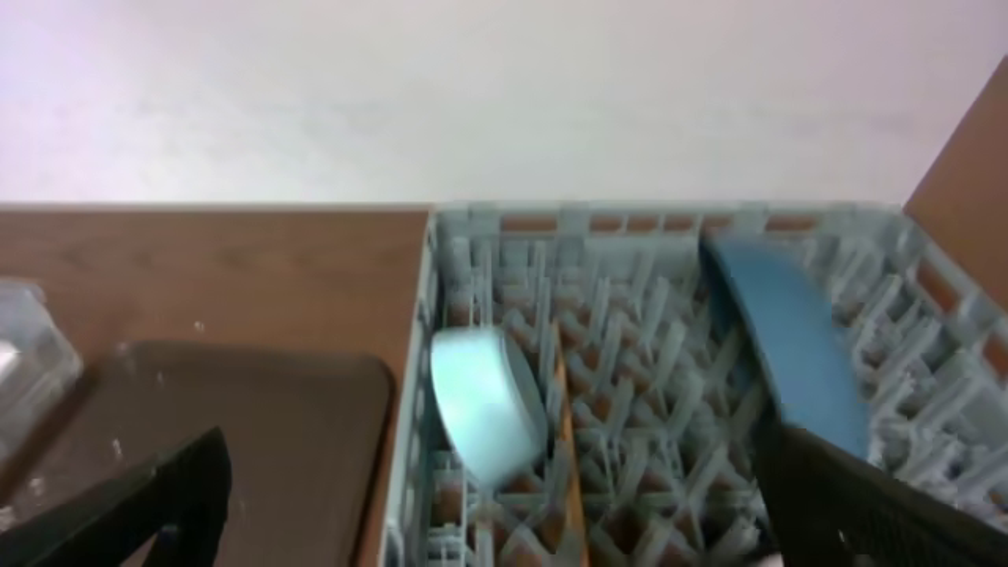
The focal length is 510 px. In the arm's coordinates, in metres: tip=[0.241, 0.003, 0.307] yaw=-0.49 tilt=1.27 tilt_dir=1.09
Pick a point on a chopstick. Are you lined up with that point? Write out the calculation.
Chopstick: pixel (574, 490)
Spot straight below the gripper: below the image
Error right in the image ≈ 0.011 m
Error up in the image ≈ -0.014 m (measured in the arm's xy plane; from this camera angle, the point appears above the landing spot)
Image right, in the arm's axes = (cos(yaw), sin(yaw)) = (cos(-0.49), sin(-0.49)) = (0.882, -0.471)
Image up, in the arm's axes = (-sin(yaw), cos(yaw)) = (0.471, 0.882)
Move = error right × image right + error up × image up = 0.011 × (0.882, -0.471) + (-0.014) × (0.471, 0.882) = (0.003, -0.018) m
Target = tip + move = (0.241, 0.003) + (0.003, -0.018) = (0.244, -0.015) m
Length of the move = √(0.003² + (-0.018)²) = 0.018 m
Lined up (within 0.02 m)? 0.018 < 0.02, so yes
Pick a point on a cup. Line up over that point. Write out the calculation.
Cup: pixel (490, 400)
Spot straight below the gripper: below the image
Error right in the image ≈ -0.011 m
Error up in the image ≈ 0.150 m
Image right, in the arm's axes = (cos(yaw), sin(yaw)) = (cos(-0.49), sin(-0.49)) = (0.882, -0.471)
Image up, in the arm's axes = (-sin(yaw), cos(yaw)) = (0.471, 0.882)
Move = error right × image right + error up × image up = -0.011 × (0.882, -0.471) + 0.150 × (0.471, 0.882) = (0.061, 0.137) m
Target = tip + move = (0.241, 0.003) + (0.061, 0.137) = (0.302, 0.140) m
Length of the move = √(0.061² + 0.137²) = 0.150 m
Already lined up (within 0.02 m)? 0.150 ≥ 0.02, so no
